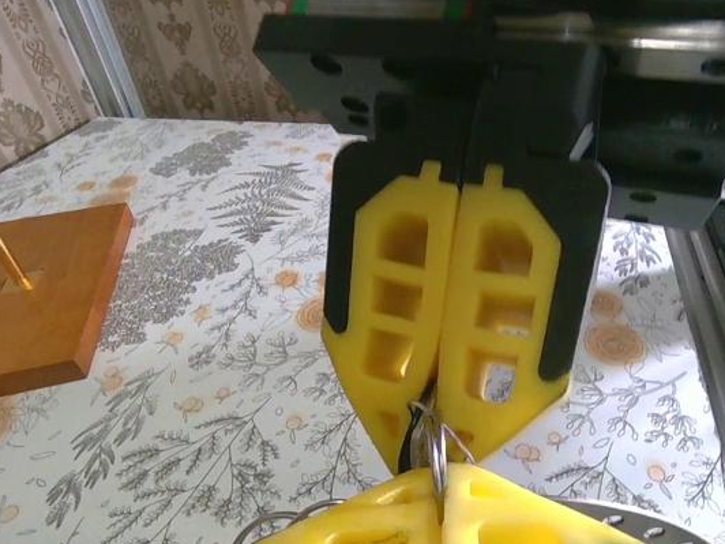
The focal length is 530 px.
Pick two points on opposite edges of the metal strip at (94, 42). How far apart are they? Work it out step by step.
Actual span ≈ 5.3 cm
Edge pixels: (76, 51), (115, 34)
Span in pixels = sqrt((115 - 76)^2 + (51 - 34)^2) = 43 px
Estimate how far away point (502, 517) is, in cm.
7.3
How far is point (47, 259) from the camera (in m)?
0.422
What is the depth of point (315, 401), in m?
0.322
